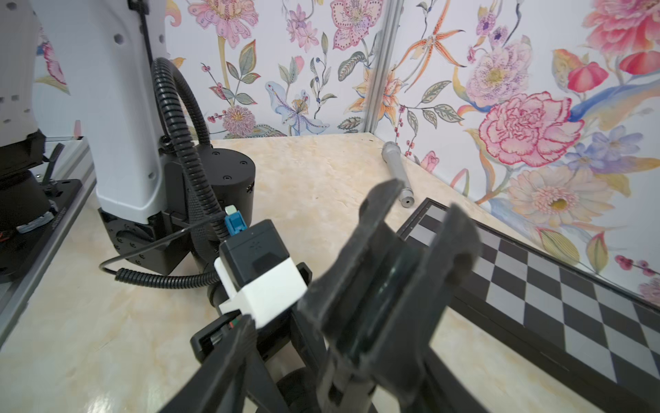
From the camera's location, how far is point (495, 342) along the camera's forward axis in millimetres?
271

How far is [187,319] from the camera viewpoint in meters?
0.25

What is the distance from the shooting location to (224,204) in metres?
0.20

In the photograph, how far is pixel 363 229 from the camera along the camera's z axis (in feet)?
0.23

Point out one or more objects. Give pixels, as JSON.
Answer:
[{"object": "black plastic clip", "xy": [388, 271]}]

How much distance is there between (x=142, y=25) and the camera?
0.519ft

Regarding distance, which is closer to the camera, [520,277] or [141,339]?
[141,339]

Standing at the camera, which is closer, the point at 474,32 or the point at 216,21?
the point at 474,32

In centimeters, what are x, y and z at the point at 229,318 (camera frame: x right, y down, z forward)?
(-7.1, 8.5, 17.6)

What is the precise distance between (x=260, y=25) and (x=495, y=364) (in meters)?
0.73

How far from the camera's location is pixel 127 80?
0.16 meters

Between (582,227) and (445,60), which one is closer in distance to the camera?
(582,227)

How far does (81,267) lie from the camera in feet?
0.93

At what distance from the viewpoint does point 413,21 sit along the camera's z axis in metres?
0.62

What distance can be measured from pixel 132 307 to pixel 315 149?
0.48 meters

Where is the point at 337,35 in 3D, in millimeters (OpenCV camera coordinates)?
(43, -424, 649)

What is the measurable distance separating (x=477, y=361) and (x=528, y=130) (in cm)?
39.8

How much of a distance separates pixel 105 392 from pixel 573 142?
2.195 ft
